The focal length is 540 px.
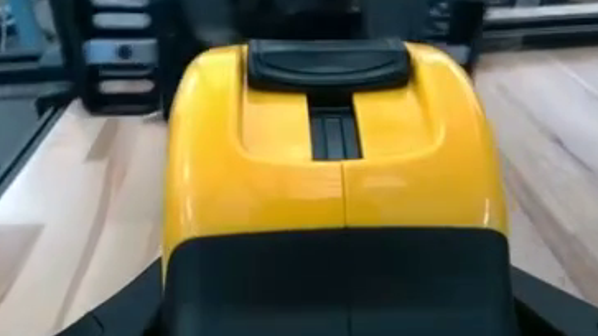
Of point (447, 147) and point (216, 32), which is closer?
point (447, 147)

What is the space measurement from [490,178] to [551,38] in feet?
2.208

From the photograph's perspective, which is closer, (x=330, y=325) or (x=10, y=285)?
(x=330, y=325)

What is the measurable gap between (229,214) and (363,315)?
0.87 inches

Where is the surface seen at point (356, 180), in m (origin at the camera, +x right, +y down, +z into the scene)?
(0.008, 0.002, 0.076)

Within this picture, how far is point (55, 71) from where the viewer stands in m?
0.631

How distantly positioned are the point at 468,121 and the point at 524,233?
12.04 inches

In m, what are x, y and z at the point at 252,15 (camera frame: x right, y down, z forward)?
(-0.016, -0.050, 0.181)

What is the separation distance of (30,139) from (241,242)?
1.650 feet

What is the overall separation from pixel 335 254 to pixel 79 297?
291mm

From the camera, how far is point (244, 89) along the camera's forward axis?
8.8cm

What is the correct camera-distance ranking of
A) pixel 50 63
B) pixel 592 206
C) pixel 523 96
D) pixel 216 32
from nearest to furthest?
pixel 216 32 → pixel 592 206 → pixel 523 96 → pixel 50 63

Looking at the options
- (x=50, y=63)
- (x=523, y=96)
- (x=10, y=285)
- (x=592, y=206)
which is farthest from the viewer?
(x=50, y=63)

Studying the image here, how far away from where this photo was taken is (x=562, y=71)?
23.76 inches

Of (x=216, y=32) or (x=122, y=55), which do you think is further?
(x=122, y=55)

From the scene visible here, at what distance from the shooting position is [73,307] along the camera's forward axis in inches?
12.24

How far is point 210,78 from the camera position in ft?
0.287

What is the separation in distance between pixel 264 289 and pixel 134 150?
44.0cm

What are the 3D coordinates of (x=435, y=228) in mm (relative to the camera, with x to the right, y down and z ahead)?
(18, 8, 73)

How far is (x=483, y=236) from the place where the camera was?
0.074 m

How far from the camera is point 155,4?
8.57 inches

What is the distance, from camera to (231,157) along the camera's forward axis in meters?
0.078

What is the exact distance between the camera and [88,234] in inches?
14.74
